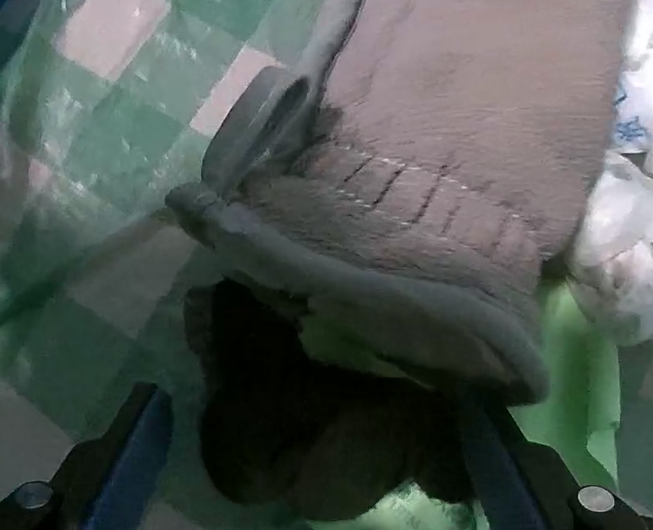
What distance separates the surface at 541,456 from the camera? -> 0.084 m.
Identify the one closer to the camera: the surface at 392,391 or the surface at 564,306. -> Closer: the surface at 392,391
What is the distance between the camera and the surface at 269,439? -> Somewhere near 0.111 m.
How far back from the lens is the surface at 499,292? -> Somewhere near 0.086 m.
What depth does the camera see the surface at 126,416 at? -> The camera is 0.096 m from the surface at 126,416.
